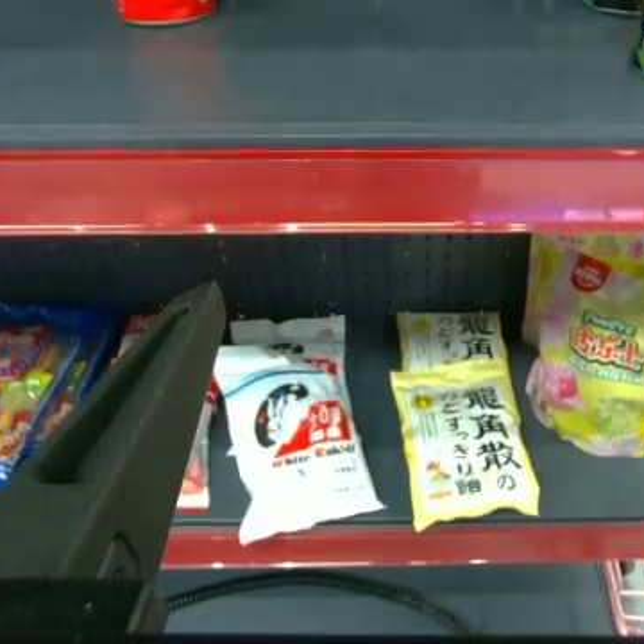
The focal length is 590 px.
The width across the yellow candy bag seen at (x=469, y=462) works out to 11.6 centimeters.
